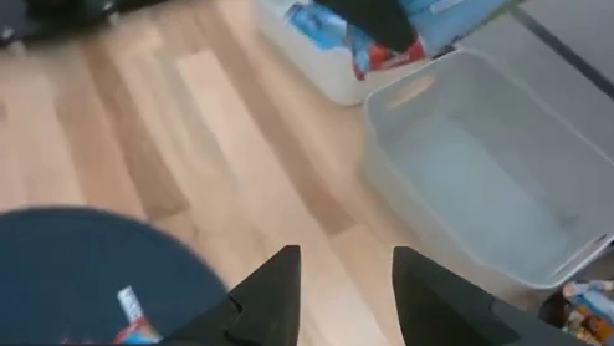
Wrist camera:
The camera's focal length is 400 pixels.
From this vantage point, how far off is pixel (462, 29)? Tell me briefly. Looks like 21.1 centimetres.
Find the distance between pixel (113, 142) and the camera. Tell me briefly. Roughly 39.8 centimetres from the viewpoint.
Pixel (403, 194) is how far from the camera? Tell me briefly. 33.0 centimetres from the camera.
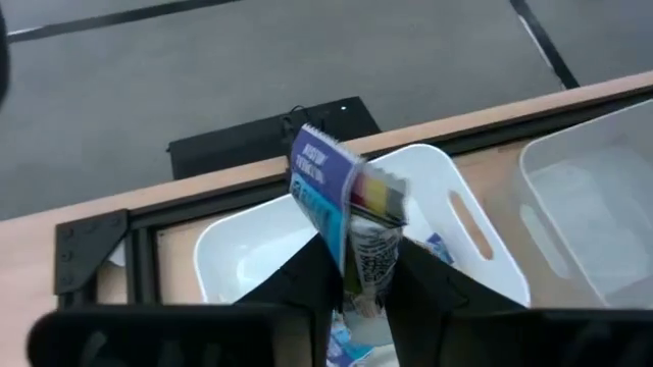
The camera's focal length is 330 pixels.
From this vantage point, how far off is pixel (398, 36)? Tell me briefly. Looks like 147.3 centimetres.
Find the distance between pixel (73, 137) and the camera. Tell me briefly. Roughly 127.7 centimetres from the viewpoint.
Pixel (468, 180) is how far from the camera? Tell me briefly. 32.6 centimetres from the camera.
